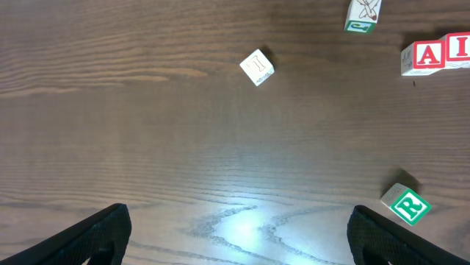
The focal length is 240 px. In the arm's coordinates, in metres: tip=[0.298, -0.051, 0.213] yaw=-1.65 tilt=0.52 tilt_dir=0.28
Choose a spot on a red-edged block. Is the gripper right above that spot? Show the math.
Red-edged block: pixel (429, 48)
Where the gripper would land: (269, 163)
Offset right in the image ≈ 0.169 m
Offset up in the image ≈ 0.127 m
Image right, in the arm's axes = (cos(yaw), sin(yaw)) = (cos(-1.65), sin(-1.65)) = (-0.079, -0.997)
Image up, in the arm's axes = (-sin(yaw), cos(yaw)) = (0.997, -0.079)
Move = offset right × image right + offset up × image up = 0.169 × (-0.079, -0.997) + 0.127 × (0.997, -0.079) = (0.113, -0.179) m
Target = tip + move = (0.298, -0.051) + (0.113, -0.179) = (0.411, -0.230) m
Distance to move = √(0.113² + (-0.179)²) = 0.212 m
Lined up (within 0.02 m)? 0.212 ≥ 0.02, so no
